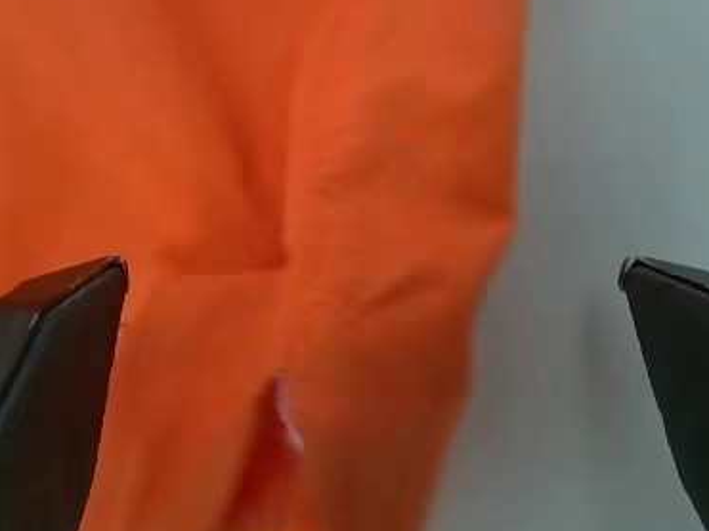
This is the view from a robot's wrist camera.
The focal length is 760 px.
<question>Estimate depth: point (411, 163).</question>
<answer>about 9.5 centimeters</answer>
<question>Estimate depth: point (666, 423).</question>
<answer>about 10.0 centimeters</answer>
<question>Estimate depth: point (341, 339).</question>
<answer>about 9.2 centimeters</answer>
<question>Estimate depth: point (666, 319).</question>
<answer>about 9.8 centimeters</answer>
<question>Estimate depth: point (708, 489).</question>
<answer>about 9.0 centimeters</answer>
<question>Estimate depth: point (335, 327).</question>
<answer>about 9.2 centimeters</answer>
